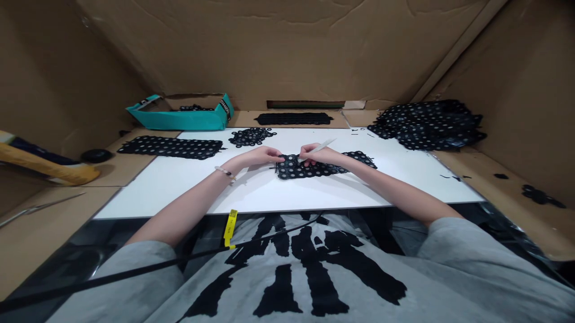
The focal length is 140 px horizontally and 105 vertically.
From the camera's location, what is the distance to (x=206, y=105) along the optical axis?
618 millimetres

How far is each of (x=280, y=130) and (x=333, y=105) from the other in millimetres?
360

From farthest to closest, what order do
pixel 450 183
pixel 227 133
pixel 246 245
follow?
pixel 227 133 > pixel 450 183 > pixel 246 245

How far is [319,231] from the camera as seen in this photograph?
31.0 centimetres

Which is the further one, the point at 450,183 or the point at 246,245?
the point at 450,183

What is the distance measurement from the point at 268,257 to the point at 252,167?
10.40 inches

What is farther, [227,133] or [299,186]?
[227,133]

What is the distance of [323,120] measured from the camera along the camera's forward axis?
2.002 ft

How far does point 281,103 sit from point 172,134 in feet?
1.529

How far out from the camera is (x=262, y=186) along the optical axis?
358 mm

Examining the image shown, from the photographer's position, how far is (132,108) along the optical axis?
1.532 ft

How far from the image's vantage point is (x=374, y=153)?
0.472m

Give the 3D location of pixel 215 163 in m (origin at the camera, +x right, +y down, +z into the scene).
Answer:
(-0.229, 0.015, 0.432)

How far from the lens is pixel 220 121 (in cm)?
50.7

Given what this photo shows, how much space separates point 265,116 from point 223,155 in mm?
301

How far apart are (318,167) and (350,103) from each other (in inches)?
24.37

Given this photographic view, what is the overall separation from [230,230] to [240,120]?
570 mm

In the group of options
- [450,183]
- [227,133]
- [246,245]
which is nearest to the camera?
[246,245]

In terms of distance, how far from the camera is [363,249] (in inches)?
9.54

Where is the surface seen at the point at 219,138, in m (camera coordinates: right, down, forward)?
(-0.261, -0.103, 0.515)

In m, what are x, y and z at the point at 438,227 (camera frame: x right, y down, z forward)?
(0.246, 0.153, 0.244)

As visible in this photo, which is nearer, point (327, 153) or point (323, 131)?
point (327, 153)

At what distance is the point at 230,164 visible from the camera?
1.042ft
